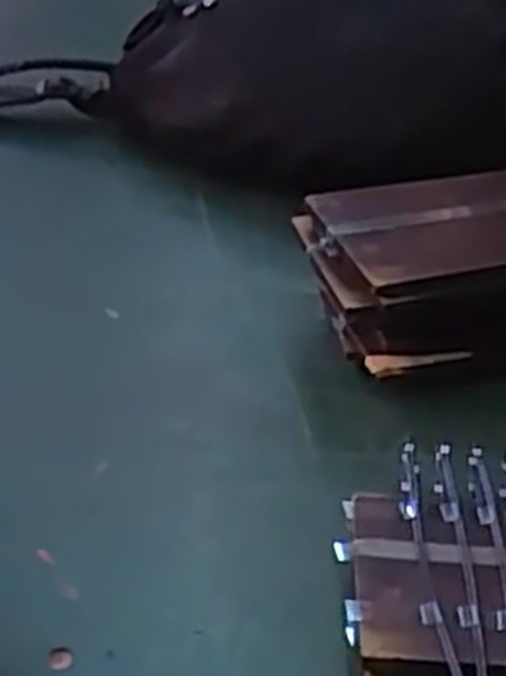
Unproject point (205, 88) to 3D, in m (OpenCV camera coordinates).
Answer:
(-0.024, -0.125, 0.537)

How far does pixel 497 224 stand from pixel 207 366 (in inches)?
5.19

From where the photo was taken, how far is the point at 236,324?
1.516ft

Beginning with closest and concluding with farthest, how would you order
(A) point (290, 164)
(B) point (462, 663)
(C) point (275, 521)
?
(B) point (462, 663) < (C) point (275, 521) < (A) point (290, 164)

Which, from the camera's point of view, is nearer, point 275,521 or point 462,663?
point 462,663

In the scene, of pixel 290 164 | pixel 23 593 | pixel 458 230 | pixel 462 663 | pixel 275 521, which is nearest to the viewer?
pixel 462 663

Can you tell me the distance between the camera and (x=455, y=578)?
0.32 meters

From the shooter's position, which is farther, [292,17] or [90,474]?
[292,17]

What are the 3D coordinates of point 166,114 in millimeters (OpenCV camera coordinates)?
(-44, -114, 548)

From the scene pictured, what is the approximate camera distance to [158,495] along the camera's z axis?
1.238ft

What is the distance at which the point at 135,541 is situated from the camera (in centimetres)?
35.8

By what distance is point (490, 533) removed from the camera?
337 millimetres

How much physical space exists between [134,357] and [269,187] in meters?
0.13

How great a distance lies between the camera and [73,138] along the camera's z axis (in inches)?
22.20

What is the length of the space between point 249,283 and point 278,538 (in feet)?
0.51

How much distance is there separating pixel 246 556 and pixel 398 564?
56 mm

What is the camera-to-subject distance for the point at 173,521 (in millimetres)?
368

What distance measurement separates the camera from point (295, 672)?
0.32m

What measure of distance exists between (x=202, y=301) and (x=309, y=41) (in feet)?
0.51

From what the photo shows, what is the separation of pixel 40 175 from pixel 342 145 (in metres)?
0.15

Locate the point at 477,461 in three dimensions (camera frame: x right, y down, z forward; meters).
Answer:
(0.079, 0.043, 0.369)

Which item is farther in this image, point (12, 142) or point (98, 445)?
point (12, 142)

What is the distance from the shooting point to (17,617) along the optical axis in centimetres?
32.9
